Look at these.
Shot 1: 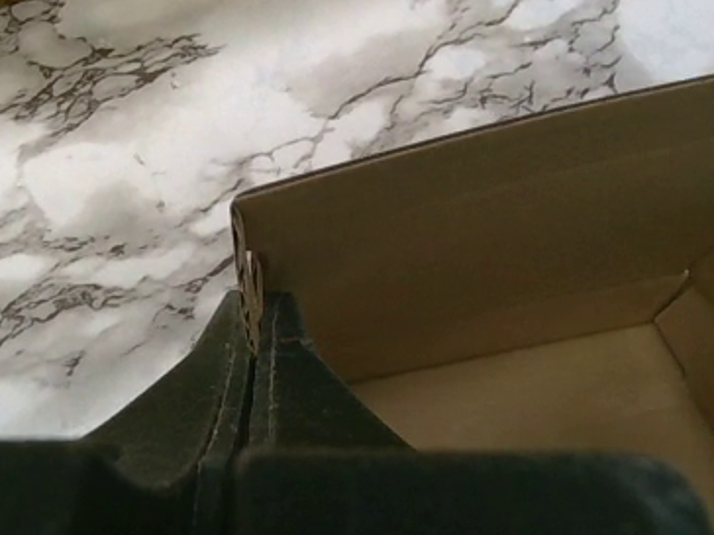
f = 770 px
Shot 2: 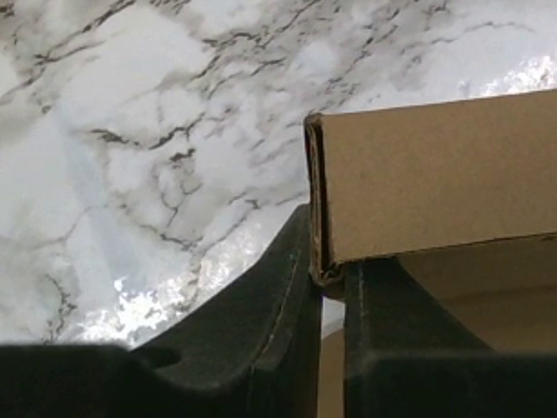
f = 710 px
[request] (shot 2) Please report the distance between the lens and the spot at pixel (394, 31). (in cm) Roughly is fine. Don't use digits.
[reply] twenty centimetres
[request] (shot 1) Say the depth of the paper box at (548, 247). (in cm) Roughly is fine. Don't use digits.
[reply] seventeen centimetres
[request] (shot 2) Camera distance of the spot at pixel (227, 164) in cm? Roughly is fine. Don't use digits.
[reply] twenty centimetres
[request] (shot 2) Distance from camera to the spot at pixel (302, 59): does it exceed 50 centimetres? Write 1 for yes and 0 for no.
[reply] 0
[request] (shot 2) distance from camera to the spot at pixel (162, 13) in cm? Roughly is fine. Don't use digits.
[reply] twenty-one centimetres
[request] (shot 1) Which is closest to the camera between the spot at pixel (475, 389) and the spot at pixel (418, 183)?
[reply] the spot at pixel (418, 183)
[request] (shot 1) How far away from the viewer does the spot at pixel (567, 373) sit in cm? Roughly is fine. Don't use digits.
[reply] twenty-two centimetres
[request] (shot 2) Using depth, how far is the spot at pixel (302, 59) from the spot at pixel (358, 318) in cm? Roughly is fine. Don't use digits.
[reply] twelve centimetres
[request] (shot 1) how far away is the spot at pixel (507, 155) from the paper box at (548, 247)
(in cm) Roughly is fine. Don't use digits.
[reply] four centimetres
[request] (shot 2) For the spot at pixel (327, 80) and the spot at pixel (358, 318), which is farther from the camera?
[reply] the spot at pixel (327, 80)
